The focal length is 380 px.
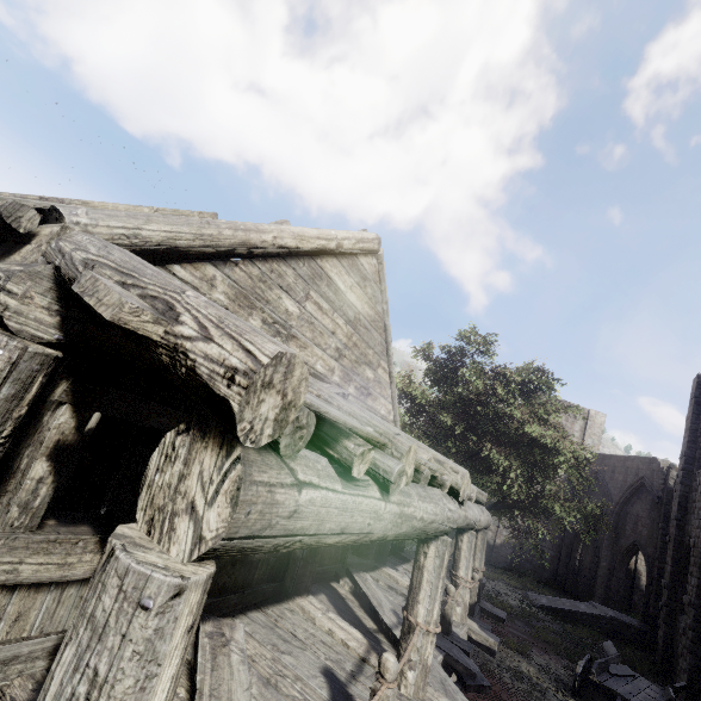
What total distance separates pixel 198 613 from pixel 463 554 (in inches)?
332

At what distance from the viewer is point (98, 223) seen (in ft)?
10.3

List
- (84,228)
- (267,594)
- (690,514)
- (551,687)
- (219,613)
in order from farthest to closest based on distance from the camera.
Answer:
(690,514), (551,687), (267,594), (219,613), (84,228)

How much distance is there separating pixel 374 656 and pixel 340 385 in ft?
13.0

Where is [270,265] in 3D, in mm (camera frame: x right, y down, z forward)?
(-1069, -1135, 5049)

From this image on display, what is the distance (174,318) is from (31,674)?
10.4 feet

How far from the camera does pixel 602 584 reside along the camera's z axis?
24112 millimetres

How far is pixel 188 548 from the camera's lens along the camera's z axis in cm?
151

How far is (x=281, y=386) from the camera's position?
1704mm

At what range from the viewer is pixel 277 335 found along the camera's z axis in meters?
5.44

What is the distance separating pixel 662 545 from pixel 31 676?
27.7 metres

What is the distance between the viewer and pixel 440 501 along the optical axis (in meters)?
4.68

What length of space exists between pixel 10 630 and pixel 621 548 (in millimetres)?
30474

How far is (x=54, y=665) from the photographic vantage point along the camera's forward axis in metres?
1.31

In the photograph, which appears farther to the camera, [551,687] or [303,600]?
[551,687]

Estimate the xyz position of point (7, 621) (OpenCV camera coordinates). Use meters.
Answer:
(-2.48, 1.96, 2.84)

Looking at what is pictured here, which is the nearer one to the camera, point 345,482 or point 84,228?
point 345,482

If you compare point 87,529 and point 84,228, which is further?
point 87,529

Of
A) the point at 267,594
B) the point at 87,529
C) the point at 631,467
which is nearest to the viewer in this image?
the point at 87,529

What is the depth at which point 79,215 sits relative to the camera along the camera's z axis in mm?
3058

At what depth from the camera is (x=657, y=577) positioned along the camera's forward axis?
67.3 feet

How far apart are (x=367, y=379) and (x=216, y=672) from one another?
528cm

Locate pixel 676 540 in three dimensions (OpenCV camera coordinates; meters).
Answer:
(14.69, 8.55, 17.28)
